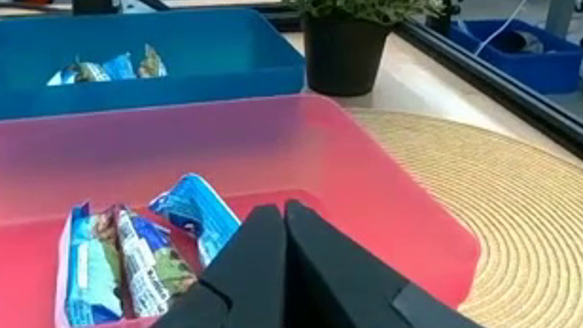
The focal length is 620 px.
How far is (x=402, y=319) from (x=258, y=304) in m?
0.015

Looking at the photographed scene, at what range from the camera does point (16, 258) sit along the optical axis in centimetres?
33.9

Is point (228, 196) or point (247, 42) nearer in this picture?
point (228, 196)

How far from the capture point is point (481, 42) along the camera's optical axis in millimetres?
2714

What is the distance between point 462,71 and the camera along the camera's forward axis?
2.108 feet

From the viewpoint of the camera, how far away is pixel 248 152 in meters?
0.404

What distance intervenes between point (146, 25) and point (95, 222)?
0.910ft

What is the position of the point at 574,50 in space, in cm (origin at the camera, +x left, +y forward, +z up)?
(-114.1, 261.3, 46.8)

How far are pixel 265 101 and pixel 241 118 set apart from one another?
0.019 meters

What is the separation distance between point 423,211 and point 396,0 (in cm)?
23.9

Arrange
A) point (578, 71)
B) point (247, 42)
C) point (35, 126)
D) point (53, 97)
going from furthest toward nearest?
point (578, 71) > point (247, 42) > point (53, 97) > point (35, 126)

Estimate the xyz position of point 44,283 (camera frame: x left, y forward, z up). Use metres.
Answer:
(0.134, 0.322, -0.064)

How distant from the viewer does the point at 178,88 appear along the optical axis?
16.42 inches

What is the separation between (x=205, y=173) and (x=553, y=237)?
0.717 feet

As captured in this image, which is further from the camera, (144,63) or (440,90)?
(440,90)

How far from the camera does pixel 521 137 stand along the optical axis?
0.519 meters

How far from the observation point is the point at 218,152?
0.398 metres

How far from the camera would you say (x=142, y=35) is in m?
0.558

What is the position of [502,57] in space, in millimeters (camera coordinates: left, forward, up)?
(-833, 2540, 429)

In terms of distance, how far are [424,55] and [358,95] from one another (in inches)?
5.95

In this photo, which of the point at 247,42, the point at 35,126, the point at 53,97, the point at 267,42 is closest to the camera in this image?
the point at 35,126

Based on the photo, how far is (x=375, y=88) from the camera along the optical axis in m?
0.602

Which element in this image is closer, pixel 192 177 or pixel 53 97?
pixel 192 177
